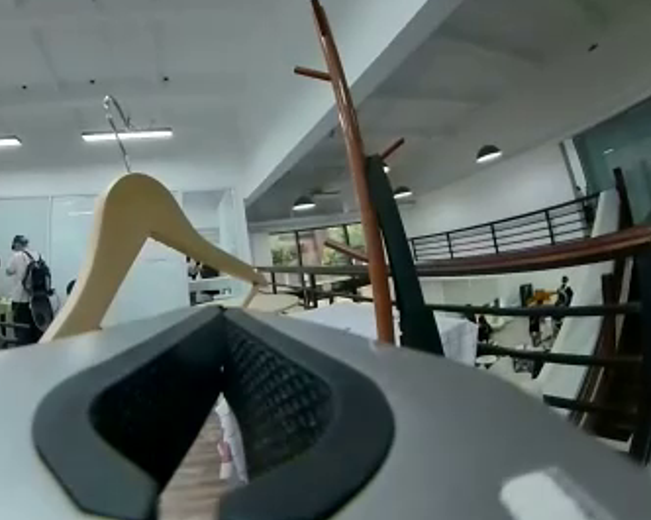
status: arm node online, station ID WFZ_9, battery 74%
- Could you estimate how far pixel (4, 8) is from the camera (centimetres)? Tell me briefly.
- Looks like 101 centimetres.
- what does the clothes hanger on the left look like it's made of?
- The hanger's body looks like light wood.
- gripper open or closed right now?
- I can't tell for sure, since the dark part at the bottom has a gap in it but no clear pair of fingers is visible.
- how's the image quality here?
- Soft and a bit blurry, with wide-angle distortion
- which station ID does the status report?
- WFZ_9
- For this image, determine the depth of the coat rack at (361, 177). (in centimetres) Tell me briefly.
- Its depth is about 57 centimetres.
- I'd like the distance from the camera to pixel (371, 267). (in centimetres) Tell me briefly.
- 58 centimetres or so.
